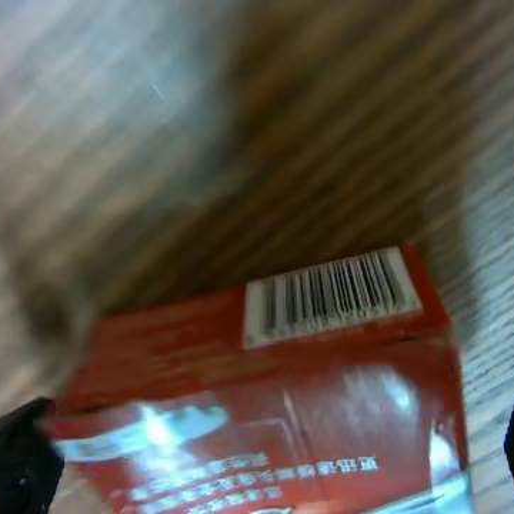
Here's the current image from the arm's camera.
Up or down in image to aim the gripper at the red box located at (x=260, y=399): Up.
